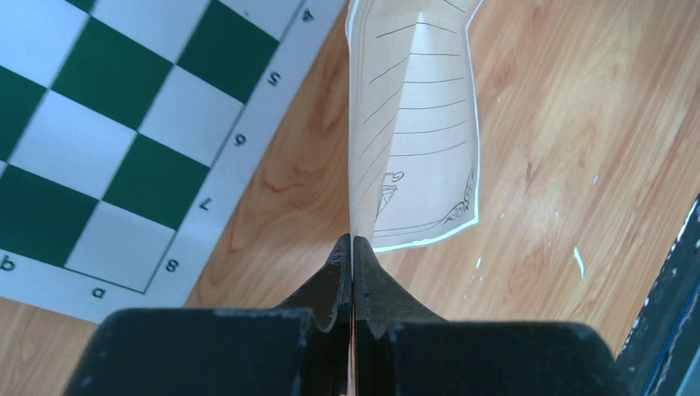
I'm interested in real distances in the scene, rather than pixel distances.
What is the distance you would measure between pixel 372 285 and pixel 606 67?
0.286 m

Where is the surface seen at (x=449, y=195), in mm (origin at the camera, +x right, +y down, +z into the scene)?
(59, -4, 227)

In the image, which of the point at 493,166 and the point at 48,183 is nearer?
the point at 48,183

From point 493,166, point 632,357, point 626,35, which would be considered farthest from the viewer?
point 632,357

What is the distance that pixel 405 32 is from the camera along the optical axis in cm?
19.6

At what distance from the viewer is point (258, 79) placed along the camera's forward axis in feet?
0.605

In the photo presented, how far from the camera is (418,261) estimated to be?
242mm

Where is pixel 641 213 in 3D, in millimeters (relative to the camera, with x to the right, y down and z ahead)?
(257, 11, 318)

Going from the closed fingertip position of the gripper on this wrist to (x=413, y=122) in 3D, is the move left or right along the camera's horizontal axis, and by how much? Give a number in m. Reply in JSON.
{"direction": "right", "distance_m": 0.034}

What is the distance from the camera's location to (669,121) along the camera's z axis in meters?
0.308

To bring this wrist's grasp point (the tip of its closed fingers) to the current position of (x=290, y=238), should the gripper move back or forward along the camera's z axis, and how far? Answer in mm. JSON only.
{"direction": "forward", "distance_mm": 58}

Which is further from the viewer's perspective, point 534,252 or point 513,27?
point 534,252

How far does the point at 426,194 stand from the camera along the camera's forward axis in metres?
0.220

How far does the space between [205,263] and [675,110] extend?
0.395 m

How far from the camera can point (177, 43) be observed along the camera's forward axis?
0.554ft

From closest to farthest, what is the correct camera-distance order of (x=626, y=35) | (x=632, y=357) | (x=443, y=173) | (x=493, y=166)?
(x=443, y=173) < (x=493, y=166) < (x=626, y=35) < (x=632, y=357)

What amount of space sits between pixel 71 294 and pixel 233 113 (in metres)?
0.119

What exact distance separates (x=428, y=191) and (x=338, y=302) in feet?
0.490

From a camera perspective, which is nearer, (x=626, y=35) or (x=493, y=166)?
(x=493, y=166)

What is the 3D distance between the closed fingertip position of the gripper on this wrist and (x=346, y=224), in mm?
69

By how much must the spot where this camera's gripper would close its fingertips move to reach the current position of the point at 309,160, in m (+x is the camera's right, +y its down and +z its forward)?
(-0.025, -0.041, 0.053)

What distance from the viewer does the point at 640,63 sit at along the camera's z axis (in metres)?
0.283

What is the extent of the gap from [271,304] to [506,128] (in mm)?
194

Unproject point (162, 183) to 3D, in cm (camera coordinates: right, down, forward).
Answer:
(-9.7, -0.9, 17.8)

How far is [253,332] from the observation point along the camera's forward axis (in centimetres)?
3.3

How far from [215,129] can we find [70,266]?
0.312 ft

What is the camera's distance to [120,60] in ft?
0.532
